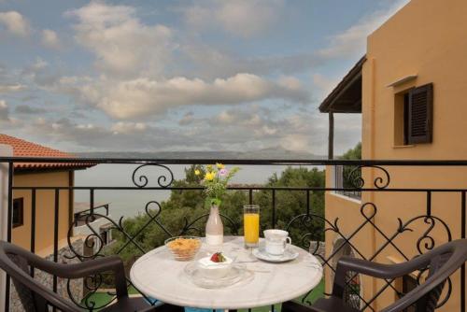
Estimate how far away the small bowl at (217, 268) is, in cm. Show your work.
Endpoints: (197, 267), (232, 268)
Physical size ≈ 12.0 cm
Apparent size = √((232 − 197)² + (268 − 267)²) = 35 px
Focal length ≈ 320 px
Depth = focal length × physical size ÷ apparent size = 320 × 12.0 ÷ 35 = 109.7 cm
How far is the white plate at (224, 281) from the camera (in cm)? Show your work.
Endpoints: (185, 273), (253, 276)
Physical size ≈ 23.4 cm
Apparent size = √((253 − 185)² + (276 − 273)²) = 68 px
Depth = focal length × physical size ÷ apparent size = 320 × 23.4 ÷ 68 = 110.1 cm
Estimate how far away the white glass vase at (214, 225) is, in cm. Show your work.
Endpoints: (214, 204), (214, 246)
Physical size ≈ 19.3 cm
Apparent size = 246 − 204 = 42 px
Depth = focal length × physical size ÷ apparent size = 320 × 19.3 ÷ 42 = 147.0 cm
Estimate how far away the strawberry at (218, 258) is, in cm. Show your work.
Endpoints: (210, 258), (225, 258)
Physical size ≈ 5.5 cm
Apparent size = 225 − 210 = 15 px
Depth = focal length × physical size ÷ apparent size = 320 × 5.5 ÷ 15 = 117.3 cm
